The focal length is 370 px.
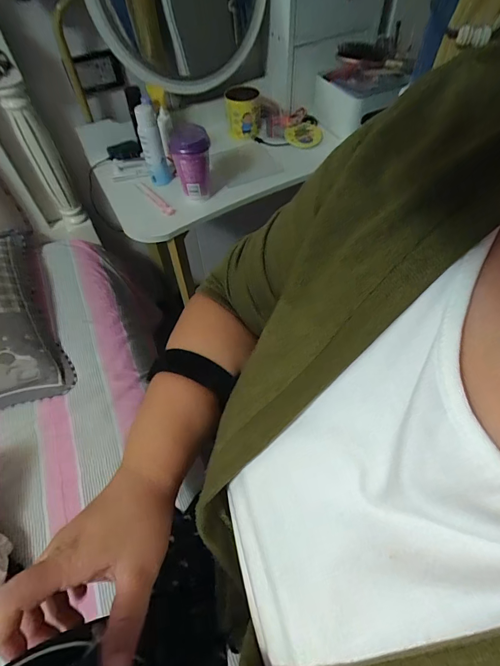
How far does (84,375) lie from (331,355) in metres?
0.730

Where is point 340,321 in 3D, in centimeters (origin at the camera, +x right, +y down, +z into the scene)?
(4.8, -0.6, 20.0)

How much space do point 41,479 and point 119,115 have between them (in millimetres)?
892

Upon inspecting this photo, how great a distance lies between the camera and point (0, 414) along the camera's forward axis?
761 mm

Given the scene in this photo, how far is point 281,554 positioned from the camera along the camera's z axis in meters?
0.205

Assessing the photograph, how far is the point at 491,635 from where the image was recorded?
12.9 centimetres

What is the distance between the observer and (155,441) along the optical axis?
0.914ft

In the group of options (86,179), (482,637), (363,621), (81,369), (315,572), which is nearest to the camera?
(482,637)

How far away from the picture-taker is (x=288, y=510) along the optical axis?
8.31 inches

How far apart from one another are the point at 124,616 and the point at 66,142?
93.4 centimetres

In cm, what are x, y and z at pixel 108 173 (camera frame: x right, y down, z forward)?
(-32.3, -36.3, 84.7)

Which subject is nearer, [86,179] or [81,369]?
[81,369]

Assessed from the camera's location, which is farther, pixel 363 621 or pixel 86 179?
pixel 86 179

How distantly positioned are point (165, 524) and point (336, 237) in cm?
21.5

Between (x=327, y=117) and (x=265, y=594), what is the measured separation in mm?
1087

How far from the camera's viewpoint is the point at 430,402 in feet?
0.520

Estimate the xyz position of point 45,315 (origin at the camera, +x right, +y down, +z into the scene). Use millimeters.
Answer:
(-479, -41, 871)

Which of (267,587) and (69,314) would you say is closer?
(267,587)

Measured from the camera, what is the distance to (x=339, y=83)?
0.918m

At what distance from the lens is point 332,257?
0.203 m

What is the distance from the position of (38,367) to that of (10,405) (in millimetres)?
94

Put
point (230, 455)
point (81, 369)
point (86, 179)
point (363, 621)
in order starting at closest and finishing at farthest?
point (363, 621)
point (230, 455)
point (81, 369)
point (86, 179)

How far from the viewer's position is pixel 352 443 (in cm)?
19.5
